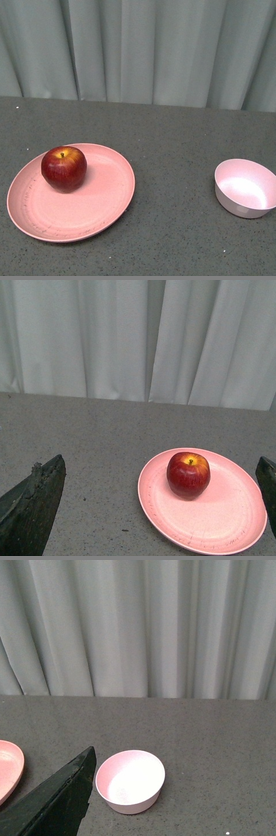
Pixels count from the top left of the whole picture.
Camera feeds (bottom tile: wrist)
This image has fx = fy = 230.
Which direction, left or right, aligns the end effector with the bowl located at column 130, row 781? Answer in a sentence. Relative to my fingers, the bowl located at column 130, row 781 is on my left.
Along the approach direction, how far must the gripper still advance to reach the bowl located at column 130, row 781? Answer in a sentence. The axial distance from the jaws to the bowl located at column 130, row 781 is 9.2 inches.
